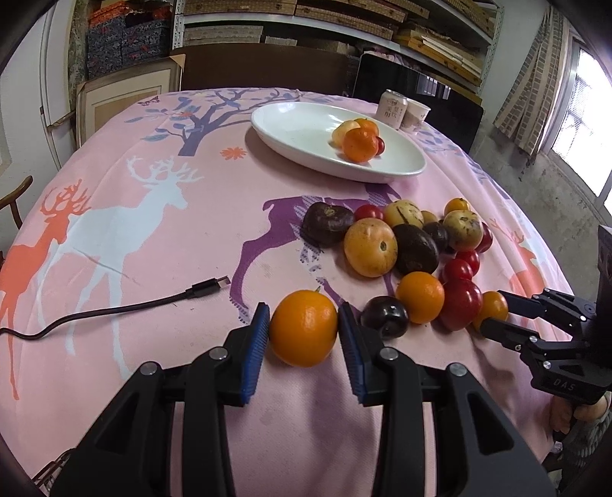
| nearest pick (the point at (x=352, y=148), the point at (x=237, y=274)) | point at (x=237, y=274) |
| further back: the point at (x=490, y=159) or the tabletop near (x=152, y=237) | point at (x=490, y=159) |
| the point at (x=203, y=195) depth (from camera) (mm) | 205 |
